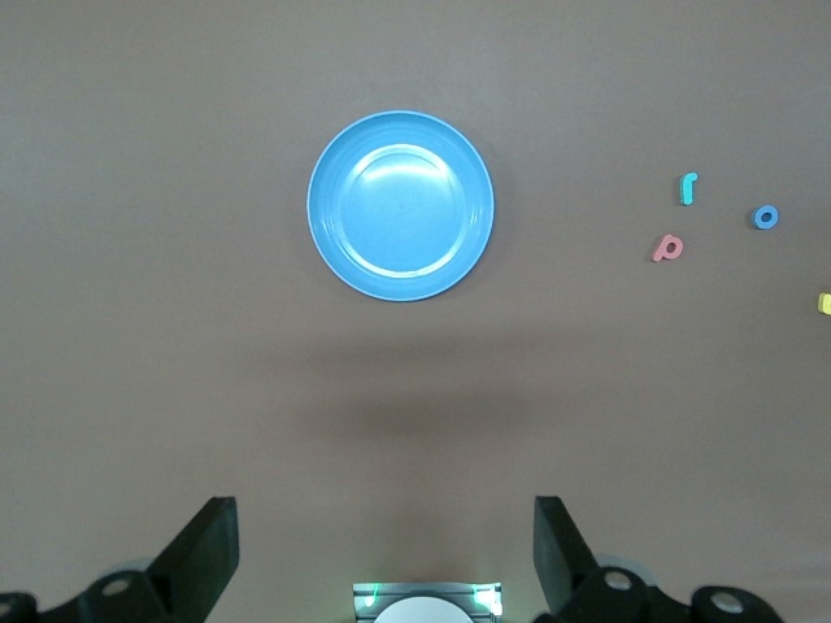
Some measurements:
Along the approach direction, how far is the blue plate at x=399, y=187 past the fingertips?
39.8cm more.
